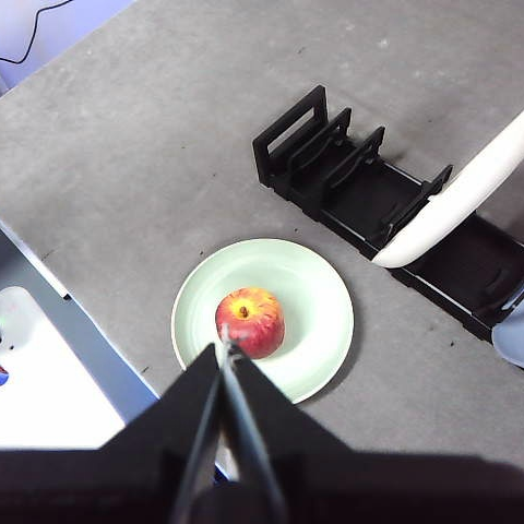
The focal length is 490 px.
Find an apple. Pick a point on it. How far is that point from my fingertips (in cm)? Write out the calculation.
Where the fingertips would meet: at (223, 355), depth ~ 13.4 cm
Apple: at (250, 311), depth ~ 50.5 cm
Forward = object depth - fingertip depth = 50.5 - 13.4 = 37.1 cm
Right of the fingertips ~ 2.8 cm
Down from the fingertips ~ 2.7 cm
Distance = sqrt(forward**2 + right**2 + down**2) = sqrt(37.1**2 + 2.8**2 + 2.7**2) = 37.3 cm
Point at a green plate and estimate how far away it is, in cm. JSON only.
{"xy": [306, 284], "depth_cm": 57.0}
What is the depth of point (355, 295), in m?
0.560
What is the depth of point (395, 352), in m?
0.522
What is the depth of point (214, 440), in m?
0.110
